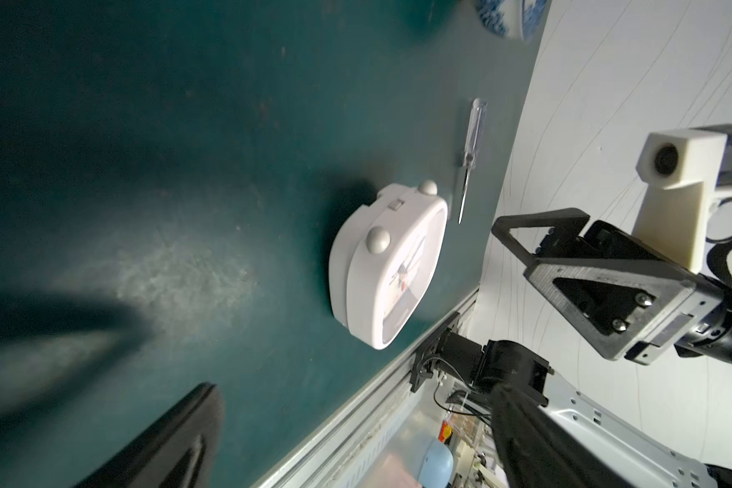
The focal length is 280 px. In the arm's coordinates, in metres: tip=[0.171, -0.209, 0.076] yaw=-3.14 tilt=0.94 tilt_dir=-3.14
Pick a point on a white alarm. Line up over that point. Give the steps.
White alarm: at (386, 246)
Spot straight below the gripper: (239, 318)
Offset right in the picture ≈ 0.064 m
Offset up in the picture ≈ 0.021 m
Picture right, in the arm's axes = (cos(yaw), sin(yaw)) = (cos(-3.14), sin(-3.14)) = (-1.000, -0.002)
Picture up, in the arm's axes = (-sin(yaw), cos(yaw)) = (0.002, -1.000)
Move = offset right × picture right + offset up × picture up = 0.064 × (-1.000, -0.002) + 0.021 × (0.002, -1.000) = (-0.064, -0.021) m
Goal = tip + move = (0.171, -0.209) + (-0.064, -0.021) = (0.107, -0.230) m
Length of the move = √((-0.064)² + (-0.021)²) = 0.067 m
Lined up before the move (within 0.02 m)? 0.067 ≥ 0.02, so no
